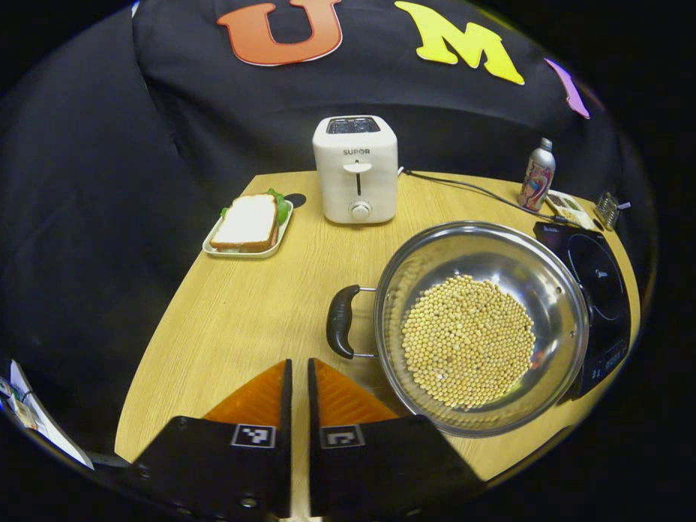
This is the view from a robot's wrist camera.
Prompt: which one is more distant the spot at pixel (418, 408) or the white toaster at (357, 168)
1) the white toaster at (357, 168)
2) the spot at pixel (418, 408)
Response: 1

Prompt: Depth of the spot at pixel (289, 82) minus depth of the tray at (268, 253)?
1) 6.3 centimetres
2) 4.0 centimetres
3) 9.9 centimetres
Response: 1

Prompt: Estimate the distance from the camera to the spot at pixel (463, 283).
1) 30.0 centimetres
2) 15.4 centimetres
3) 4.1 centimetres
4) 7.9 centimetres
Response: 1

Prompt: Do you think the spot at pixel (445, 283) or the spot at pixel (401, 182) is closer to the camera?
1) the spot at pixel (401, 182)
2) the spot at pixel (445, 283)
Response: 2

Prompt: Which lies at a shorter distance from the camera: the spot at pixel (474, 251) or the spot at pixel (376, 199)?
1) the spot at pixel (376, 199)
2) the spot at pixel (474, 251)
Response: 2

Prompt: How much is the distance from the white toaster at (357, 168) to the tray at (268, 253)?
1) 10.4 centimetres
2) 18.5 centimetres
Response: 2

